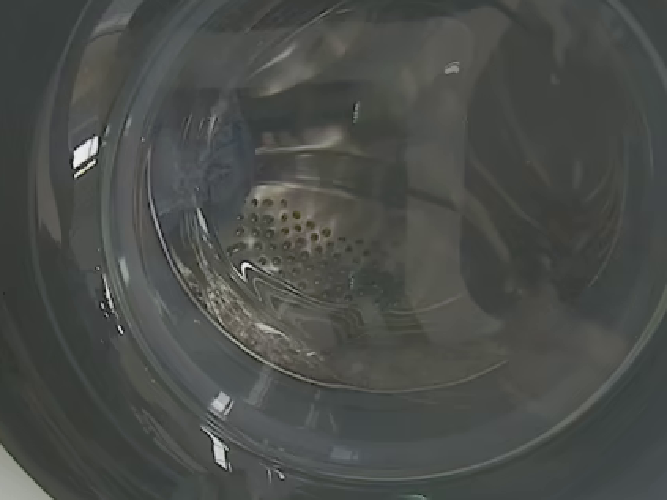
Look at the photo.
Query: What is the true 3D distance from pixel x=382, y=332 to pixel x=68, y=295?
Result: The vector from pixel x=382, y=332 to pixel x=68, y=295 has a length of 17.4 cm.
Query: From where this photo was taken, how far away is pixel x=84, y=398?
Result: The depth of pixel x=84, y=398 is 40.9 cm.
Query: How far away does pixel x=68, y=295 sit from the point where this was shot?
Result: The depth at pixel x=68, y=295 is 39.2 cm.
